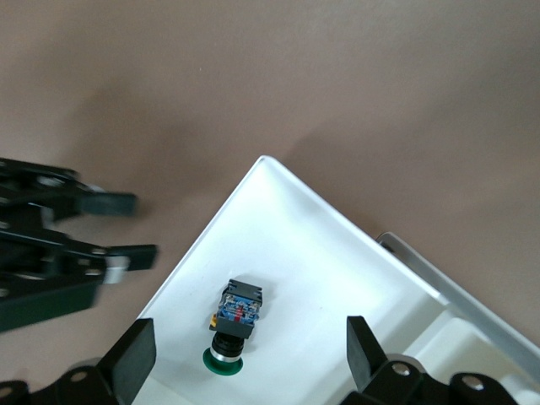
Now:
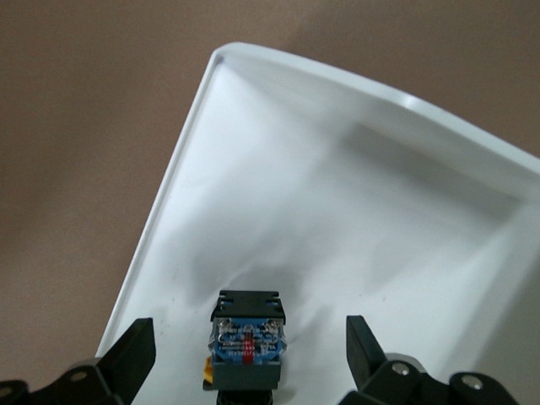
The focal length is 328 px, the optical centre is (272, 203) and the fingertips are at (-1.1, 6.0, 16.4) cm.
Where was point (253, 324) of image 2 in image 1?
[244, 301]
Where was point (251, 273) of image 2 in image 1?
[249, 274]
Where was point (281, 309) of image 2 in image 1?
[261, 297]
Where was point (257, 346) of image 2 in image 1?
[244, 313]
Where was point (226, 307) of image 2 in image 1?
[232, 289]
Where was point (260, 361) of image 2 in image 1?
[243, 322]
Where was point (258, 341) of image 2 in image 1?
[245, 311]
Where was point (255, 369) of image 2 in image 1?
[239, 325]
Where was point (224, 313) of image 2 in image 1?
[230, 292]
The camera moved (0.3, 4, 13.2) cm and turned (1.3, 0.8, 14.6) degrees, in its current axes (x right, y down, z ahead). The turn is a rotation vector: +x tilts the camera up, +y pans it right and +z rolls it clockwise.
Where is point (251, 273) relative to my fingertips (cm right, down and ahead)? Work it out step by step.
Same point in image 1: (249, 274)
Lens distortion: small, but the point shifts too little to triangulate reliably
Depth ≈ 21.2 cm
Right of the camera = (x - centre x) × depth / focal length = (251 - 272) × 21.2 / 328 = -1.4 cm
Down from the camera = (y - centre y) × depth / focal length = (273 - 203) × 21.2 / 328 = 4.5 cm
Offset = (right, down, depth) - fingertips = (-1.4, 4.5, 21.2) - (-1.1, 6.0, 16.4) = (-0.3, -1.5, 4.8) cm
Between the fingers? no
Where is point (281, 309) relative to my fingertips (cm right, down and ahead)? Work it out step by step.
Same point in image 1: (261, 297)
Lens distortion: small
Without the rotation = (261, 297) rotated by (-1.3, -0.8, -14.6) degrees = (282, 305)
Parallax in y = 305 - 309 = -4 px, too small to triangulate
Depth ≈ 17.5 cm
Right of the camera = (x - centre x) × depth / focal length = (281 - 272) × 17.5 / 328 = 0.5 cm
Down from the camera = (y - centre y) × depth / focal length = (309 - 203) × 17.5 / 328 = 5.7 cm
Offset = (right, down, depth) - fingertips = (0.5, 5.7, 17.5) - (-1.1, 6.0, 16.4) = (1.6, -0.3, 1.1) cm
Between the fingers? maybe
